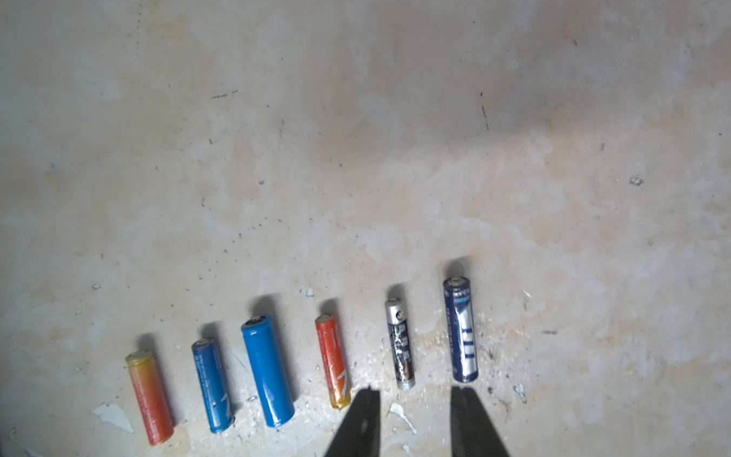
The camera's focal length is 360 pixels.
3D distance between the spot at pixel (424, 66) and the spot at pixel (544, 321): 5.4 inches
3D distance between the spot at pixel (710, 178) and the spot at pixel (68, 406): 13.6 inches
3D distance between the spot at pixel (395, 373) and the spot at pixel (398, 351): 0.7 inches
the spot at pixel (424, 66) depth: 6.7 inches
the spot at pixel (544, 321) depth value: 7.4 inches
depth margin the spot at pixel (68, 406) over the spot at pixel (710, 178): 1.1 inches
